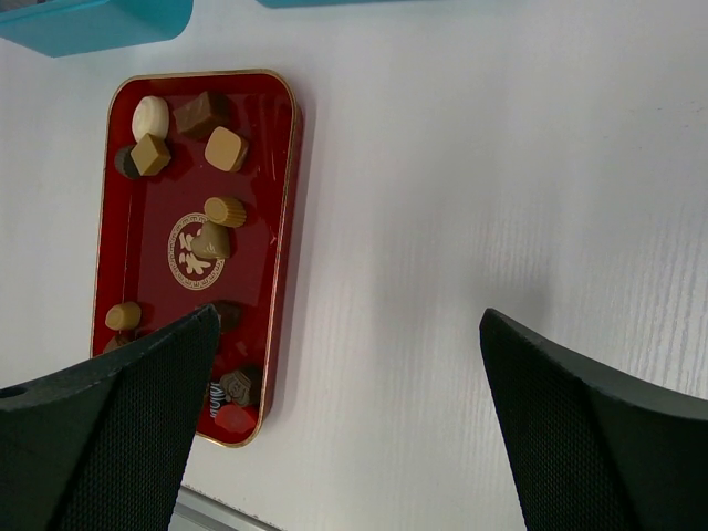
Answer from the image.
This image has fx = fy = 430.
* **3D distance between the point at (502, 63) and the point at (457, 301):** 12.5 cm
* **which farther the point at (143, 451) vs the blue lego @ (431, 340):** no blue lego in view
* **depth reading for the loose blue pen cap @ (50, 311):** not in view
* **pixel of the tray:** (281, 221)
* **the point at (548, 343) camera distance:** 11.0 cm
